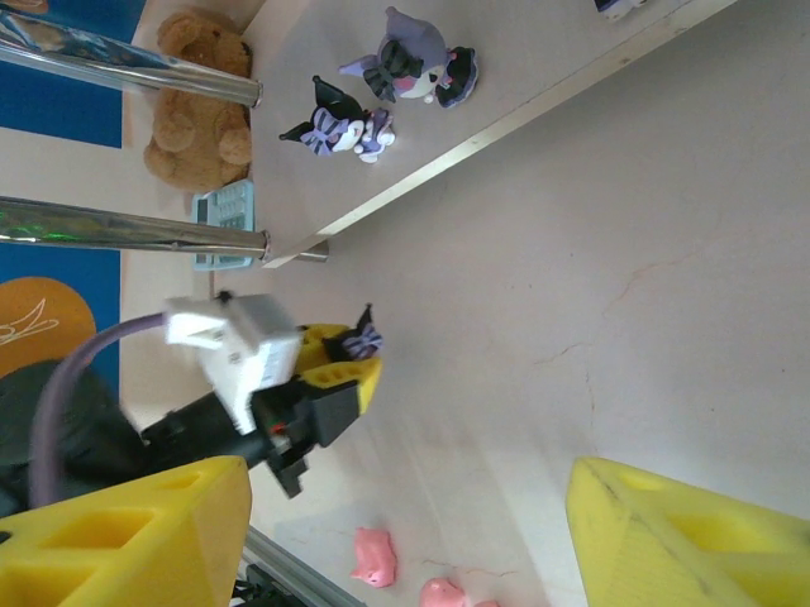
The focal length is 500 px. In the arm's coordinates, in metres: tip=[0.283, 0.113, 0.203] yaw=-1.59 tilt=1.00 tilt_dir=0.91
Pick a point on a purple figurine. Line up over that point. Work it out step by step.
Purple figurine: at (414, 66)
Where the gripper would land: (757, 400)
Offset right in the picture ≈ -0.100 m
Offset up in the picture ≈ 0.153 m
Picture right, in the arm's axes = (cos(yaw), sin(yaw)) = (cos(-1.59), sin(-1.59)) = (-0.019, -1.000)
Picture up, in the arm's axes = (-sin(yaw), cos(yaw)) = (1.000, -0.019)
Move = offset right × picture right + offset up × picture up = -0.100 × (-0.019, -1.000) + 0.153 × (1.000, -0.019) = (0.155, 0.097) m
New position = tip + move = (0.283, 0.113) + (0.155, 0.097) = (0.438, 0.210) m
Length of the move = √(0.155² + 0.097²) = 0.183 m
Lined up before moving (within 0.02 m)? 0.183 ≥ 0.02, so no
